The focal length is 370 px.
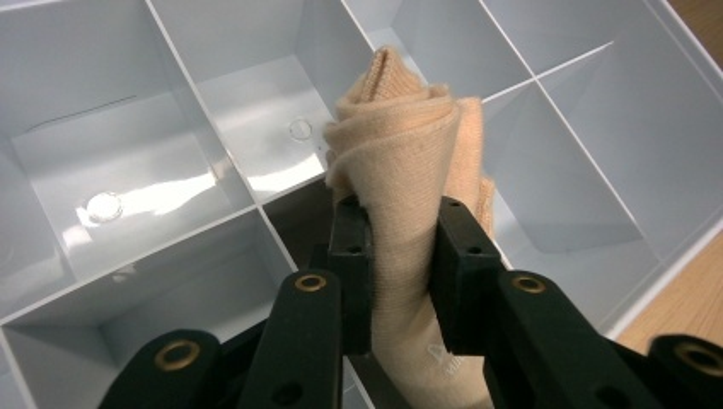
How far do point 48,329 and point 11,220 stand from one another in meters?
0.037

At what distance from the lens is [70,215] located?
137mm

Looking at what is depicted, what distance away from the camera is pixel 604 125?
19.2 centimetres

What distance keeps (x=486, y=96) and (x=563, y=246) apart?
0.262ft

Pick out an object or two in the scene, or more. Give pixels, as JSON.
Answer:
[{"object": "pale blue divided tray", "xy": [171, 103]}, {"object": "rolled beige sock", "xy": [410, 161]}]

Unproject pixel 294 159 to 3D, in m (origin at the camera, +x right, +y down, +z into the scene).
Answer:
(-0.031, -0.021, 0.169)

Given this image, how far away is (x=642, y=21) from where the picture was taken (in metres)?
0.162

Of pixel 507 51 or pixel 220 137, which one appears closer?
pixel 220 137

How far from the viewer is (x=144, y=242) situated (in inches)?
5.55

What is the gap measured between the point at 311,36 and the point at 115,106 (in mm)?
87

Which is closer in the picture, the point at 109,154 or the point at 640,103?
the point at 109,154

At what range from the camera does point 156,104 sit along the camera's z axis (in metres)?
0.158

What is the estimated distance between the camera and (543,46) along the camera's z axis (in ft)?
0.661

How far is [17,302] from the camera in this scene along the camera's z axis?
9.1cm

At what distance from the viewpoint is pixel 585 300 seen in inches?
4.72

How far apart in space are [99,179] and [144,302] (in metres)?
0.052

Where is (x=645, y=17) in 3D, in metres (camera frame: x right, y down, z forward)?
(0.124, -0.082, 0.161)

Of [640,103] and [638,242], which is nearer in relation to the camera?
[638,242]
